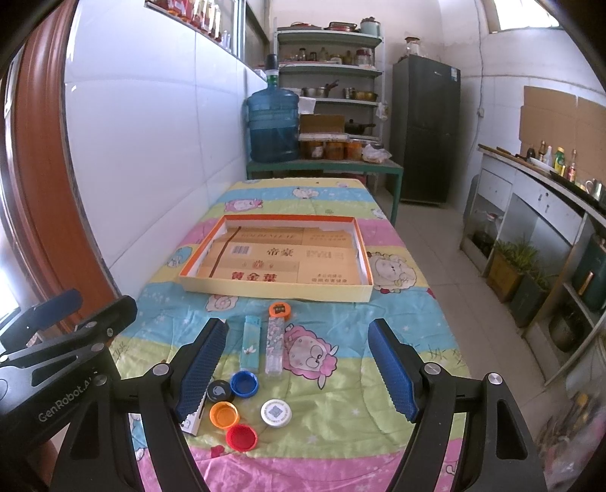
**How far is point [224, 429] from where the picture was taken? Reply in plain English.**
Somewhere near 18.4 cm.

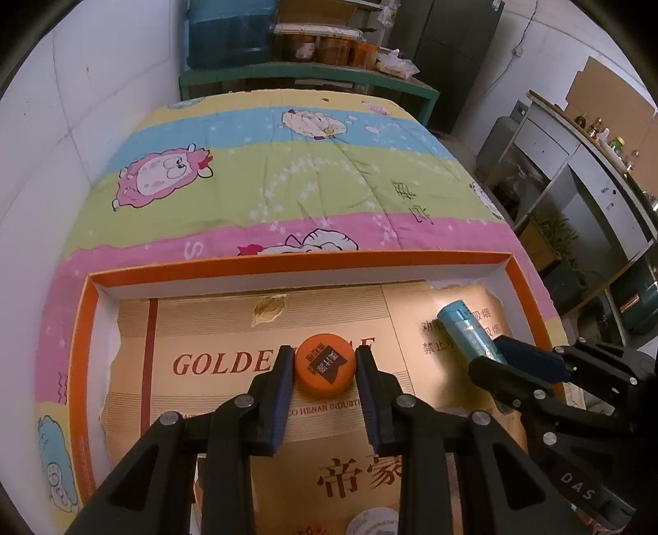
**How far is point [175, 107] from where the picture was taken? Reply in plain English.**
Somewhere near 30.4 cm.

